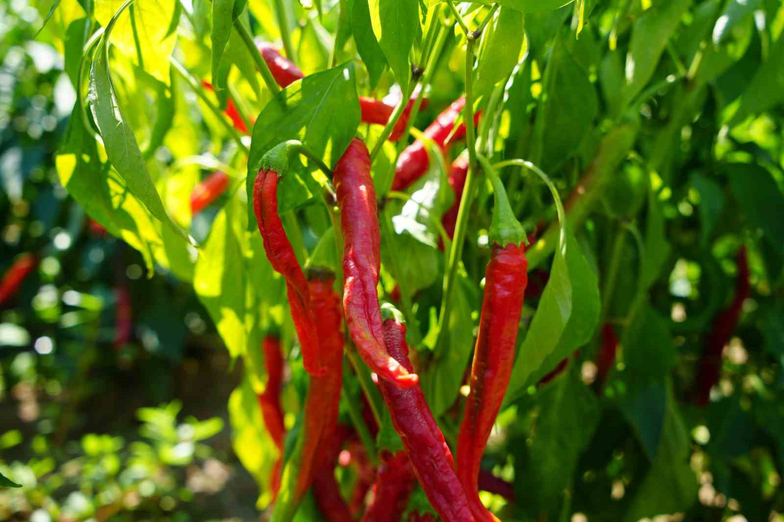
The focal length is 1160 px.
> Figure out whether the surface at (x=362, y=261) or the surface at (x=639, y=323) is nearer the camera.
The surface at (x=362, y=261)
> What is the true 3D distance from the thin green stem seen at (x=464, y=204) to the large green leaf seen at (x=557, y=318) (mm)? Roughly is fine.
72 mm
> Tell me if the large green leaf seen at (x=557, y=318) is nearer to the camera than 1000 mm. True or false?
True
